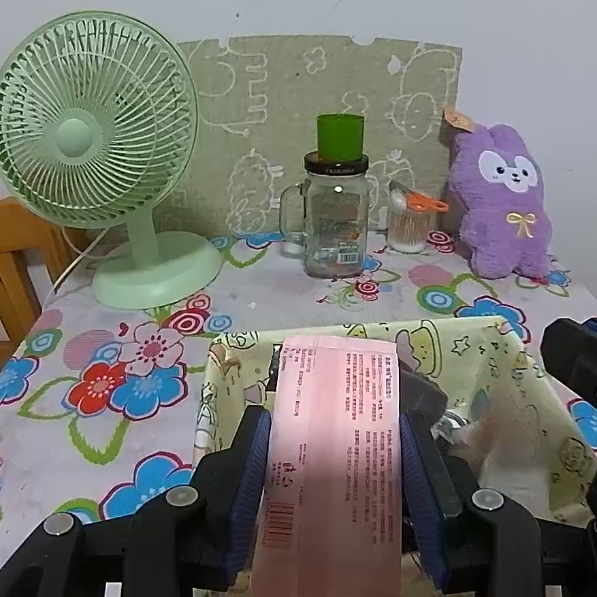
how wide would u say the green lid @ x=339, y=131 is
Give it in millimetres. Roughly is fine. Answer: 49
